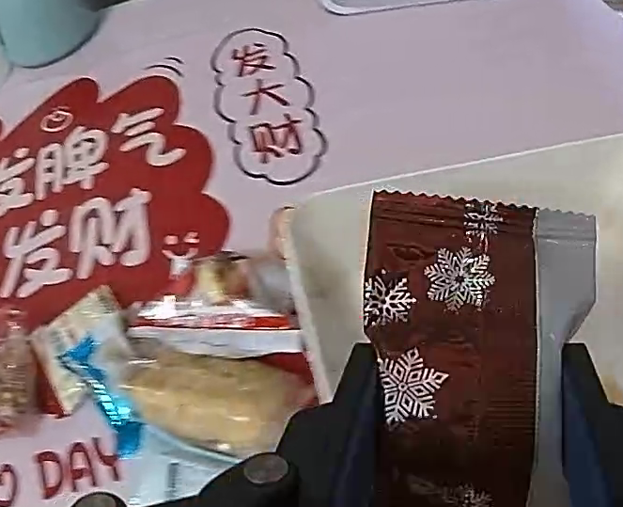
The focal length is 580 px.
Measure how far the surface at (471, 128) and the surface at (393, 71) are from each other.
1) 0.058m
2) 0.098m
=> 2)
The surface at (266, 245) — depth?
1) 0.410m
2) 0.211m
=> 1)
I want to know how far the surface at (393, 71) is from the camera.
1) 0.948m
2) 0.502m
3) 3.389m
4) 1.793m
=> 2)
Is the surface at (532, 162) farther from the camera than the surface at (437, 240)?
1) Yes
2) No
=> 1)
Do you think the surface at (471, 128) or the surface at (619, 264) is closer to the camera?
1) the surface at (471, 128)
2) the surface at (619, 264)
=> 2)
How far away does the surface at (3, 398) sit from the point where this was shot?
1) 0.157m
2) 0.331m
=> 2)
